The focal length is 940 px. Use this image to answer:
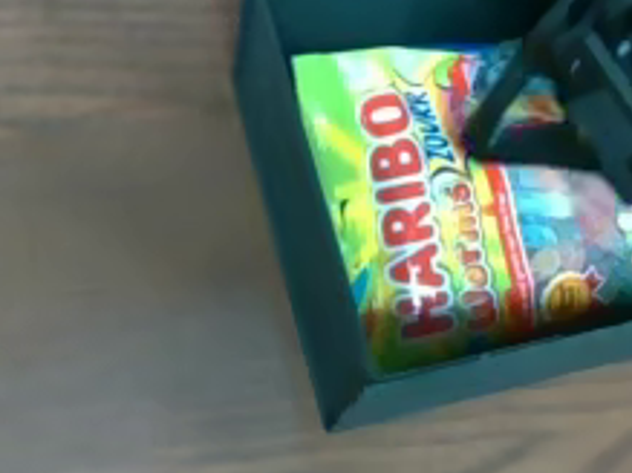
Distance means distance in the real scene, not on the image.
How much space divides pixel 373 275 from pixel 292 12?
0.117m

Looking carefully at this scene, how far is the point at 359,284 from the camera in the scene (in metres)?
0.394

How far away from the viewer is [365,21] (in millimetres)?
417

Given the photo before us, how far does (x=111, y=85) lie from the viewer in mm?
452

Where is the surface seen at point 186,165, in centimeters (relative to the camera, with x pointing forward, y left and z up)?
(44.1, 6.0, 3.2)

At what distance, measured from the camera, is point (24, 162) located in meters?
0.429

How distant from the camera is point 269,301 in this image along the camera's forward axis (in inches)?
16.54

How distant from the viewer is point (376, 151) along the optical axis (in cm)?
40.7

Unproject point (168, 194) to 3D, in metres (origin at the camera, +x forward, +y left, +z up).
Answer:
(0.433, 0.067, 0.019)

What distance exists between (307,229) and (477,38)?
135 mm

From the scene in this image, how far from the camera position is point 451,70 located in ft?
1.395

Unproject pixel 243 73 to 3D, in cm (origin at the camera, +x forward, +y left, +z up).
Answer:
(43.6, 3.3, 7.4)

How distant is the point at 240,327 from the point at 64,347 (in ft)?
0.247

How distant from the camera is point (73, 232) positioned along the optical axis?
0.420m

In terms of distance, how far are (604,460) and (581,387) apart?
0.111ft

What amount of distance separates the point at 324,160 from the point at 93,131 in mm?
114

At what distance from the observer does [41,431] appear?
0.384m
